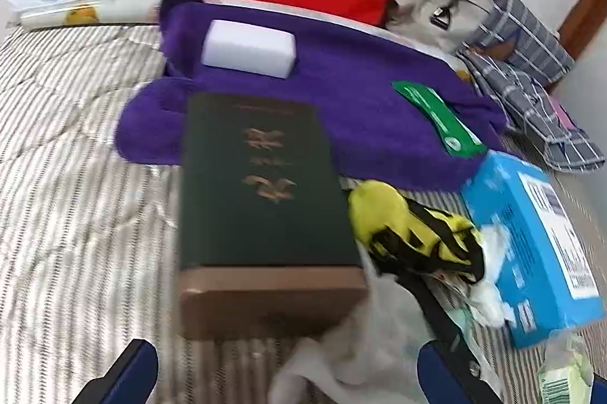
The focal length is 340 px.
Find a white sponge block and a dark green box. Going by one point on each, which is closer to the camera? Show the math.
White sponge block: pixel (250, 48), depth ≈ 26.5 cm
Dark green box: pixel (256, 196), depth ≈ 14.2 cm
Compare the depths: 14.2 < 26.5
Answer: dark green box
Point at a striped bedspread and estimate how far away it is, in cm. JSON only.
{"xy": [15, 252], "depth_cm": 15.9}
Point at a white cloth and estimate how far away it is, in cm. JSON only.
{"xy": [362, 352], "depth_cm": 14.8}
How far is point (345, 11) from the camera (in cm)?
37.9
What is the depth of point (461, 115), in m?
0.34
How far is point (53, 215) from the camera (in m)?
0.18
